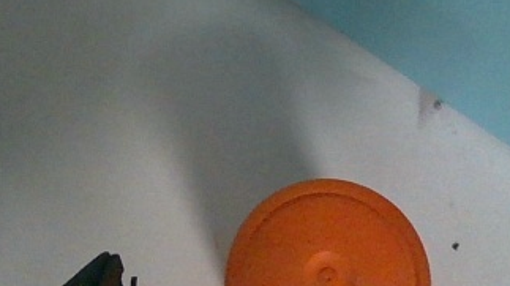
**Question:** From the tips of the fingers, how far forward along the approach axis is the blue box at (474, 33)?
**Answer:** ~10 cm

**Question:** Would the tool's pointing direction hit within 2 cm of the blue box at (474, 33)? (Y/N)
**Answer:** N

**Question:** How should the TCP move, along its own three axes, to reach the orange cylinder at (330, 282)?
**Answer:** Left by 0 cm, down by 3 cm, forward by 3 cm

